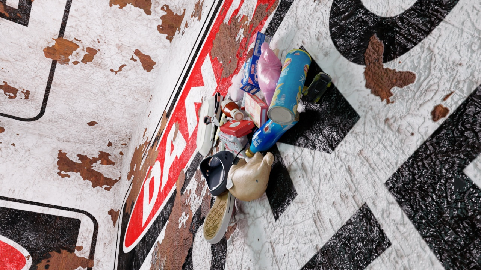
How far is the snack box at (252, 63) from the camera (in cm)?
114.4
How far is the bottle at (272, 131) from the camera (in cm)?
98.9
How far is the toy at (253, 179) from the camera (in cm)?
98.3
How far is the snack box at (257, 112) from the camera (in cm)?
112.2
